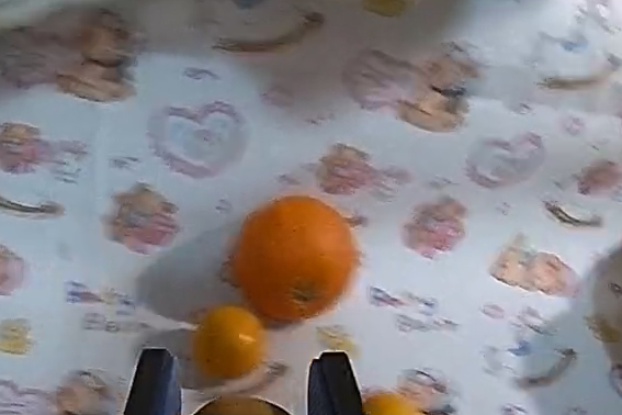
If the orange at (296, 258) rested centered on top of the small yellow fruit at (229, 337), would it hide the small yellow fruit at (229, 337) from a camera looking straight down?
yes
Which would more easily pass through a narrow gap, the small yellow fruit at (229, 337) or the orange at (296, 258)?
the small yellow fruit
